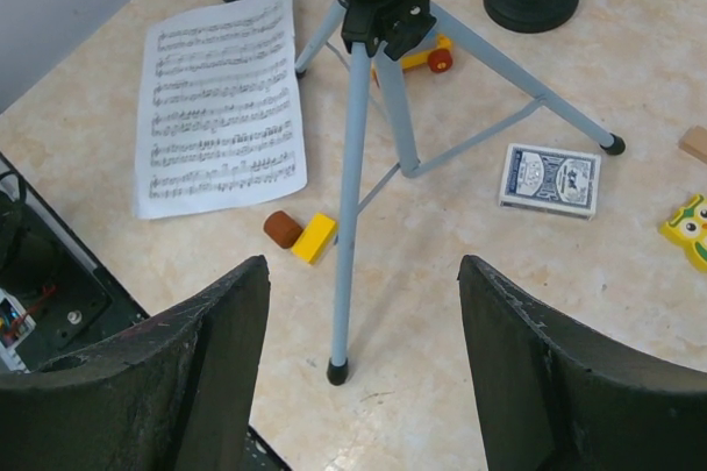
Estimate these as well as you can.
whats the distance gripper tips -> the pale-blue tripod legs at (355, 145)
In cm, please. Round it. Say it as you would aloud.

nineteen centimetres

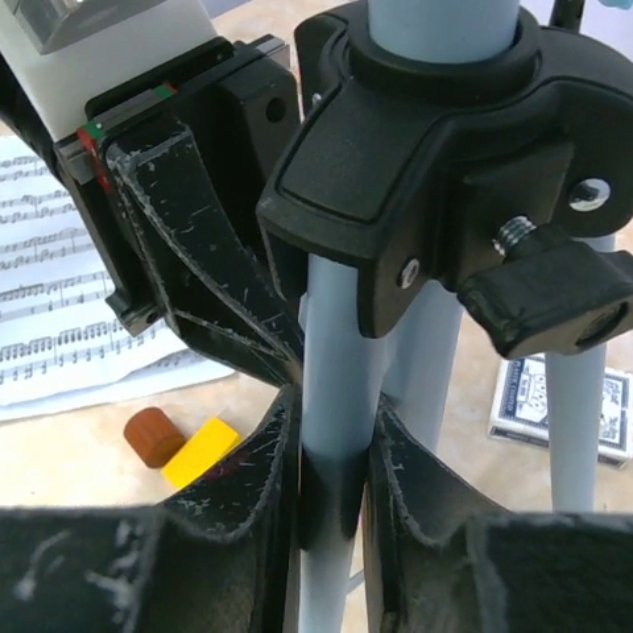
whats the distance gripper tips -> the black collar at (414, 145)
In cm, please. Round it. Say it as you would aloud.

eight centimetres

